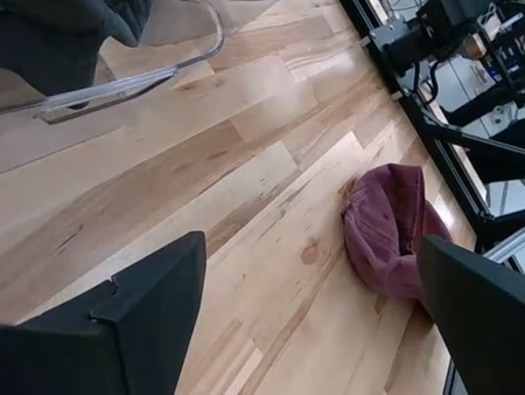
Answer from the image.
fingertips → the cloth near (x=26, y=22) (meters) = 0.16
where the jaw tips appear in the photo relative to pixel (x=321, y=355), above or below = above
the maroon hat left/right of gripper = right
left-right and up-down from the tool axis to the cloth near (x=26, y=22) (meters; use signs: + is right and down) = (-0.12, -0.07)
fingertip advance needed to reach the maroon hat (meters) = 0.34
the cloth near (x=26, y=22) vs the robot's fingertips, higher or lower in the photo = higher
